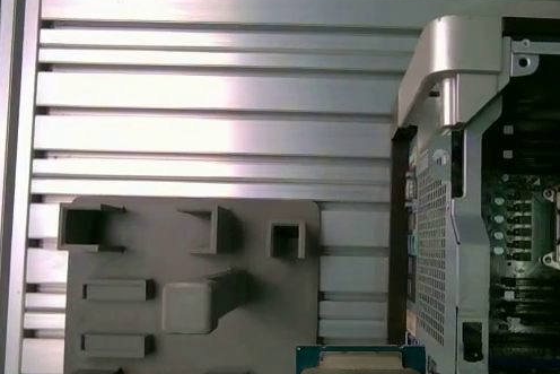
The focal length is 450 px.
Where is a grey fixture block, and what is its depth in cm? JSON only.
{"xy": [98, 288], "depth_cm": 37.7}
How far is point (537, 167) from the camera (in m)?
0.377
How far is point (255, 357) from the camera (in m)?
0.384
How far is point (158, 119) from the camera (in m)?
0.400
